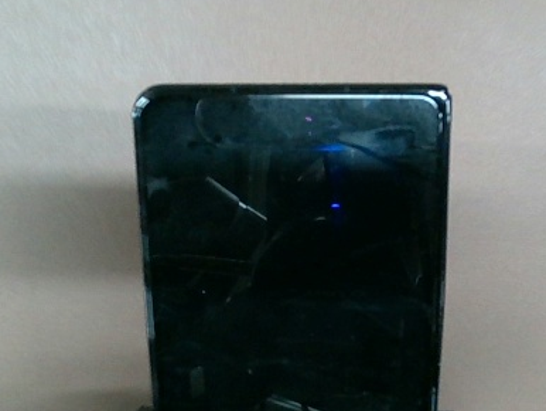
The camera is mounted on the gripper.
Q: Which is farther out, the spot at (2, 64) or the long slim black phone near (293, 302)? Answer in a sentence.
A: The spot at (2, 64) is farther.
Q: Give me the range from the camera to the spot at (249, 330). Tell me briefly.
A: Estimated at 12.4 cm.
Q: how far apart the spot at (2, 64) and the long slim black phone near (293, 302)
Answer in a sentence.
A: It comes to 10.9 cm.
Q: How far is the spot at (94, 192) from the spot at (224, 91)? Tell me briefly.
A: roughly 7.4 cm
